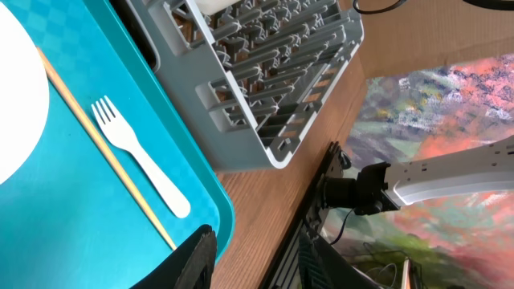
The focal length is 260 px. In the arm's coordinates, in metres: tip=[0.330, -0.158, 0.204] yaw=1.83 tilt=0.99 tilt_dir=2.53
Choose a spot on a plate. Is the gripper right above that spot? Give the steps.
Plate: pixel (24, 81)
Going straight down, the gripper lands at: (75, 198)
Error right in the picture ~ -0.044 m
Error up in the picture ~ 0.095 m
Picture right, in the arm's axes = (cos(yaw), sin(yaw)) = (cos(1.83), sin(1.83)) = (-0.256, 0.967)
Picture up, in the arm's axes = (-sin(yaw), cos(yaw)) = (-0.967, -0.256)
Move = error right * picture right + error up * picture up = -0.044 * (-0.256, 0.967) + 0.095 * (-0.967, -0.256) = (-0.081, -0.067) m
New position = tip + move = (0.330, -0.158) + (-0.081, -0.067) = (0.249, -0.225) m
Distance to move = sqrt((-0.081)**2 + (-0.067)**2) = 0.105 m
Lined up (within 0.02 m)? 0.105 >= 0.02, so no
